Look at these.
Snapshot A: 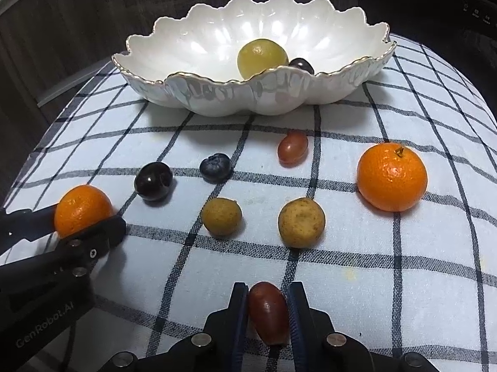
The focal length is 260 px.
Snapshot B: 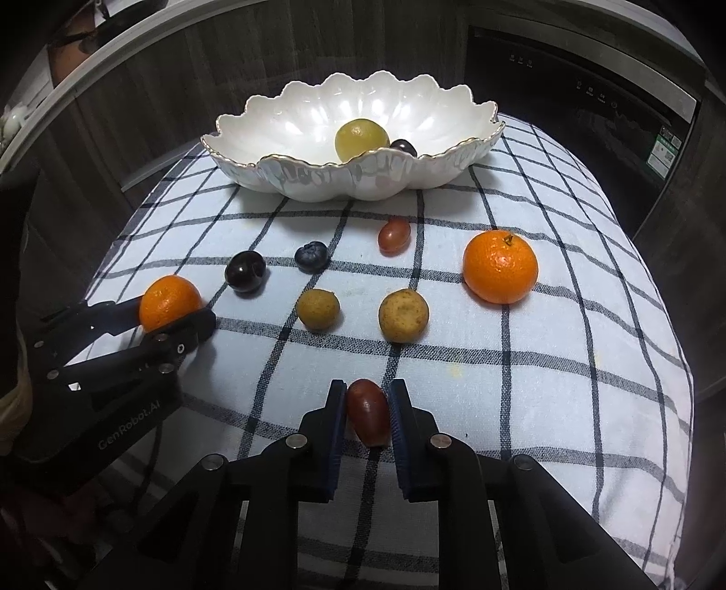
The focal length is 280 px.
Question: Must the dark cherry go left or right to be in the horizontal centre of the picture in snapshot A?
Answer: right

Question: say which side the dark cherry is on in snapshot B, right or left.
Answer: left

